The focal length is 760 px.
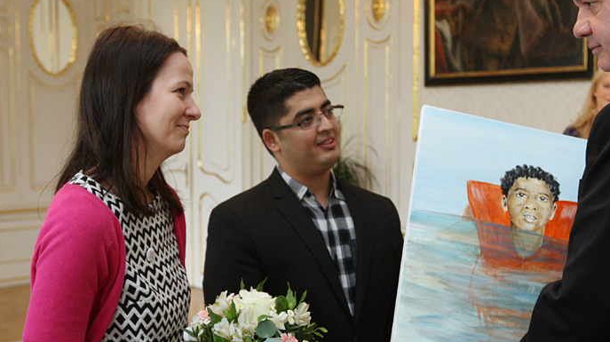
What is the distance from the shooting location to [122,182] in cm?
175

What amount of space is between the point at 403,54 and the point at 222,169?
8.41 feet

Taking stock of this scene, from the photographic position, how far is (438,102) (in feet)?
20.4

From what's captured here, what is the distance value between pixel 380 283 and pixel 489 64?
4.06 meters

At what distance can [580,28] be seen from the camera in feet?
5.19

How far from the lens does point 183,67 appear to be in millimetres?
1816

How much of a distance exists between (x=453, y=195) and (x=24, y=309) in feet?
21.4

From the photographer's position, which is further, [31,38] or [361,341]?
[31,38]

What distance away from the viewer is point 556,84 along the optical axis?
5.57 m

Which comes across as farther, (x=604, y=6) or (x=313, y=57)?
(x=313, y=57)

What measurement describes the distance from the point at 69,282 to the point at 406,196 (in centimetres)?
512

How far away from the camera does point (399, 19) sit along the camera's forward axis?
648 centimetres

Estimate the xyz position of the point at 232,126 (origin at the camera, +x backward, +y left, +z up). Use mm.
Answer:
(-7967, 759, 464)

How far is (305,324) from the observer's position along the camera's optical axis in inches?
68.2

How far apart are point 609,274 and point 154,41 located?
3.66ft

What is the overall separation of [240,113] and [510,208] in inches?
242

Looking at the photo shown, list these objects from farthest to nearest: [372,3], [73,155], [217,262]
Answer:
[372,3] → [217,262] → [73,155]

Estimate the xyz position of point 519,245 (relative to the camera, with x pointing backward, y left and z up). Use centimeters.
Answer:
(-185, -53, -18)

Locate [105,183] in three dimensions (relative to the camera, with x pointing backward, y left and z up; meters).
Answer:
(-1.75, 0.46, -0.03)

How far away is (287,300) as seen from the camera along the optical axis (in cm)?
174

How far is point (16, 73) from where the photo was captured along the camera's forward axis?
8.80 meters

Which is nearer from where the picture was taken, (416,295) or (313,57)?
(416,295)

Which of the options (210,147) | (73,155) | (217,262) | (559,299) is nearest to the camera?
(559,299)
